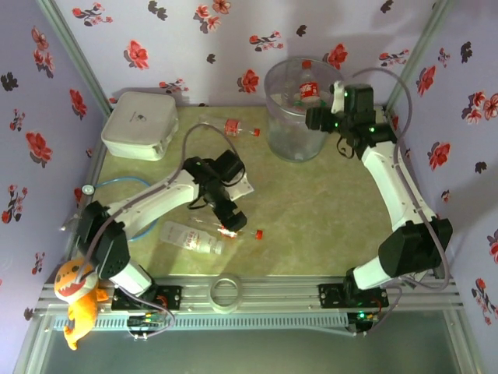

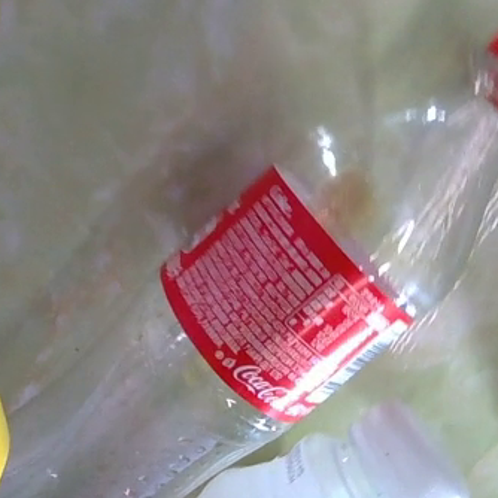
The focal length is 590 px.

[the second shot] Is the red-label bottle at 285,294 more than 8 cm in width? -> no
